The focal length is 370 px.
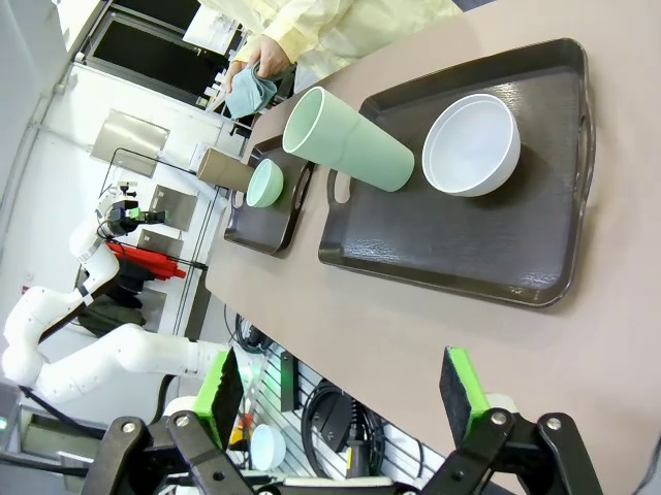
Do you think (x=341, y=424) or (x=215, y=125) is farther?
(x=215, y=125)

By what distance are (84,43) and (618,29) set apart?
14.275 ft

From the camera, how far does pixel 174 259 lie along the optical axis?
4003mm

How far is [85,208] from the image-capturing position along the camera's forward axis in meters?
3.381

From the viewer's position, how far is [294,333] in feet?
2.058

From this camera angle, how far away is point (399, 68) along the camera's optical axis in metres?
0.583

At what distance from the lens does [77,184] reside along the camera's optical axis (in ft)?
10.766

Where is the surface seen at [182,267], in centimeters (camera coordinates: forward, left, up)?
(408.3, 171.8, -13.9)

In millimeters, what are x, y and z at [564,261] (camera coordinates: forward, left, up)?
(287, -204, -5)

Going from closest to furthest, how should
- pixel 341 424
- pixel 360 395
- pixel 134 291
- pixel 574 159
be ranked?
pixel 574 159
pixel 360 395
pixel 341 424
pixel 134 291

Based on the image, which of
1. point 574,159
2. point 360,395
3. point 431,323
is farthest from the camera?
point 360,395

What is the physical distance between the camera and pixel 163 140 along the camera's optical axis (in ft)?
11.978

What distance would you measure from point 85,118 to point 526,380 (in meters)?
4.264

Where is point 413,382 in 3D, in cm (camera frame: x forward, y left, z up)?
(39.7, -9.1, -14.1)

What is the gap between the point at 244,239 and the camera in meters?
0.934

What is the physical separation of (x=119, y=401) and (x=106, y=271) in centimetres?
386.7

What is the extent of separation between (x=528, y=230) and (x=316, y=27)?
0.585 m

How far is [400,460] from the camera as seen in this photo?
1.792ft

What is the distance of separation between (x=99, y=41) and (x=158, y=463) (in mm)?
4369

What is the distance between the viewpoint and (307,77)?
251.6 centimetres

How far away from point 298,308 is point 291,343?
6.2cm

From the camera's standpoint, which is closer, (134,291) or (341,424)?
(341,424)

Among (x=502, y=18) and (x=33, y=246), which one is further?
(x=33, y=246)
